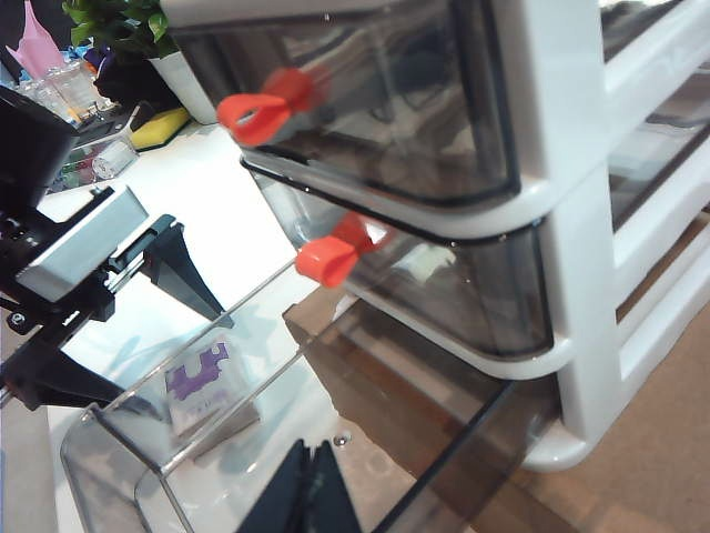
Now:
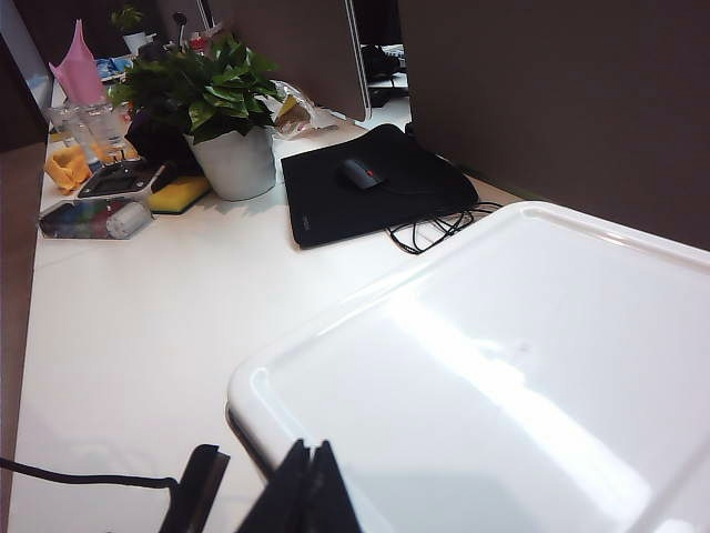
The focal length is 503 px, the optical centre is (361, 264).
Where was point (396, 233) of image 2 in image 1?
hidden
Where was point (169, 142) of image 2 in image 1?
[138, 79]
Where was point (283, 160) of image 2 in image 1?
hidden
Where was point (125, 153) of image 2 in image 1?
[99, 106]
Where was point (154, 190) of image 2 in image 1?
[134, 129]
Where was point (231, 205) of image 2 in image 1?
[212, 128]
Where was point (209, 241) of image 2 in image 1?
[197, 159]
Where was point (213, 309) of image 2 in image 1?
[212, 206]
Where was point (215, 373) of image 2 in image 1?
[225, 252]
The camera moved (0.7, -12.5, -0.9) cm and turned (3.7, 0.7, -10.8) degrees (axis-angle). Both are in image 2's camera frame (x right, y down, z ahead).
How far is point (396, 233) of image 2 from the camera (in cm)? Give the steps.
Same point in image 1: hidden, so can't triangulate
Depth ~ 74.0 cm
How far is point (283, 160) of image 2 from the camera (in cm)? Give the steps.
Same point in image 1: hidden, so can't triangulate
Depth ~ 101.8 cm
